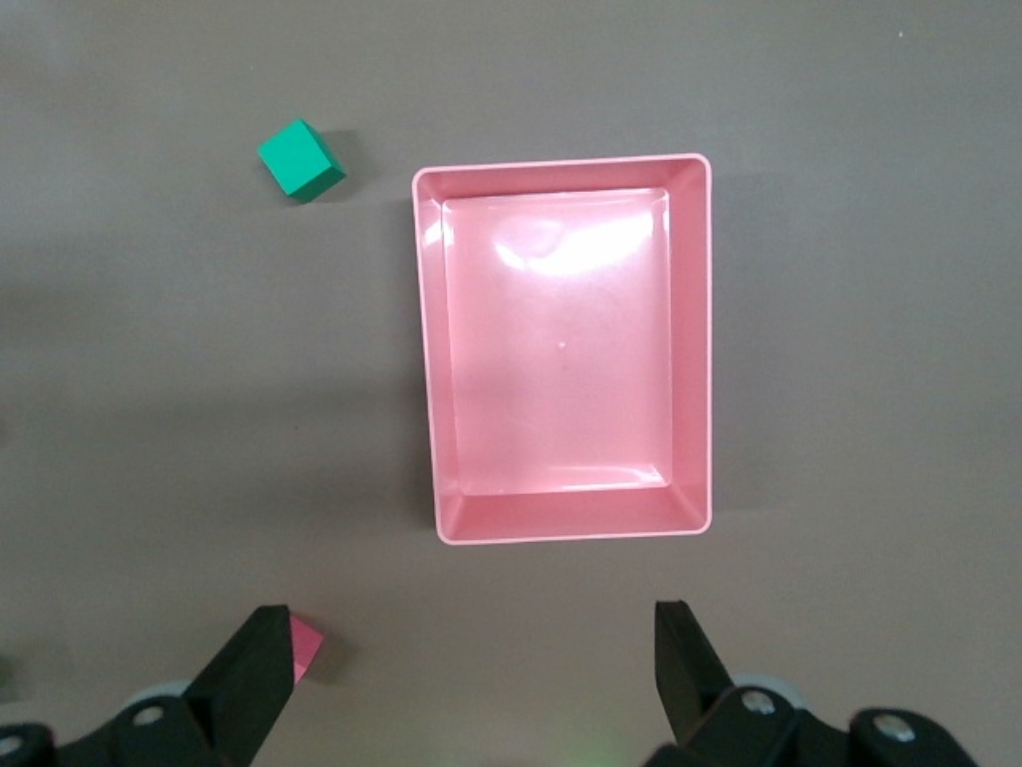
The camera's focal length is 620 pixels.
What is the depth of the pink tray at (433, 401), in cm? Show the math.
True size: about 24.8 cm
Opposite edges: (425, 357), (710, 343)
Apparent size = sqrt((710 - 425)^2 + (357 - 343)^2) = 285 px
Distance from the camera = focal length * true size / apparent size = 620 * 24.8 / 285 = 54.0 cm
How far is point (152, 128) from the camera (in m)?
0.59
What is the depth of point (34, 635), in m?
0.68
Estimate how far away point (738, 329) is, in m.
0.61
